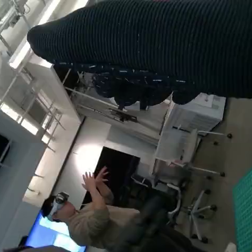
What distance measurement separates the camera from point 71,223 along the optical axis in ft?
4.374

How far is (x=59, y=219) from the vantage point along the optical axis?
4.519 ft

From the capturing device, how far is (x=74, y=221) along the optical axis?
4.374 feet

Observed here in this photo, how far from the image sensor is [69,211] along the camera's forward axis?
1.389m
